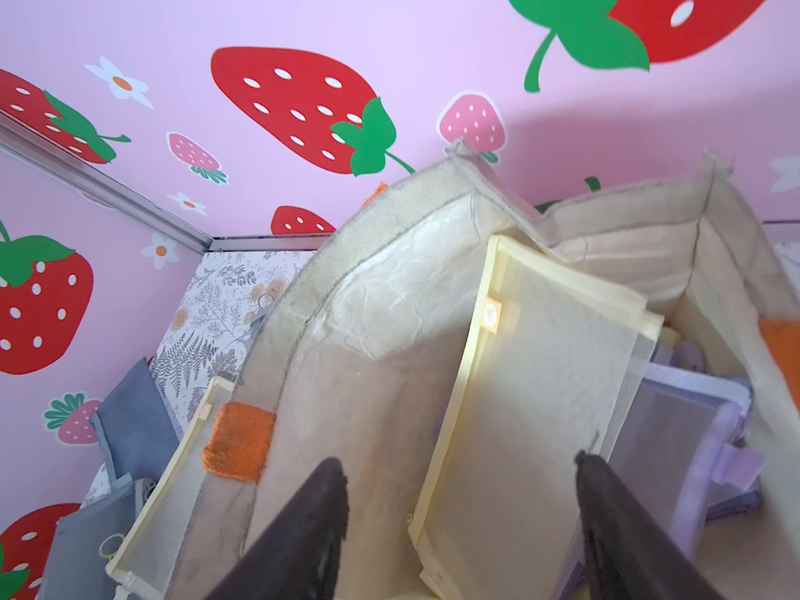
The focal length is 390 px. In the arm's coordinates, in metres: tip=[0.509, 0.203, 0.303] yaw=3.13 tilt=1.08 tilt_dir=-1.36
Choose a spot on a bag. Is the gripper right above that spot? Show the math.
Bag: pixel (385, 293)
Where the gripper would land: (569, 510)
Offset right in the image ≈ -0.113 m
Offset up in the image ≈ 0.132 m
Image right, in the arm's axes = (cos(yaw), sin(yaw)) = (cos(3.13), sin(3.13)) = (-1.000, 0.012)
Image up, in the arm's axes = (-sin(yaw), cos(yaw)) = (-0.012, -1.000)
Move = offset right × image right + offset up × image up = -0.113 × (-1.000, 0.012) + 0.132 × (-0.012, -1.000) = (0.111, -0.133) m
New position = tip + move = (0.509, 0.203) + (0.111, -0.133) = (0.620, 0.070) m
Length of the move = √(0.111² + (-0.133)²) = 0.173 m
Lined up (within 0.02 m)? 0.173 ≥ 0.02, so no
